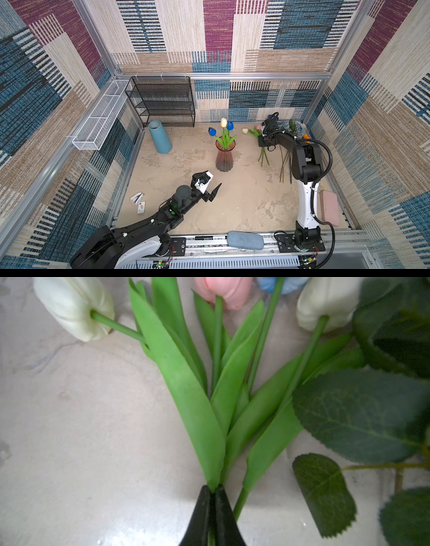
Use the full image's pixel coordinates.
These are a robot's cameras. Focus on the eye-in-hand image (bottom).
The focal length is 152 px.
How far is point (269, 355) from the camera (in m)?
0.107
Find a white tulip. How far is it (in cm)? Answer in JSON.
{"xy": [72, 307], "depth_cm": 8.1}
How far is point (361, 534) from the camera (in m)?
0.102
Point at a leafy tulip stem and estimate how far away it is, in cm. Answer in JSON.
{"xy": [215, 477], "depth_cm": 8.8}
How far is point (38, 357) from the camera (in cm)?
11.5
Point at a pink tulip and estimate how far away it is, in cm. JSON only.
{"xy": [223, 288], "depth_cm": 8.7}
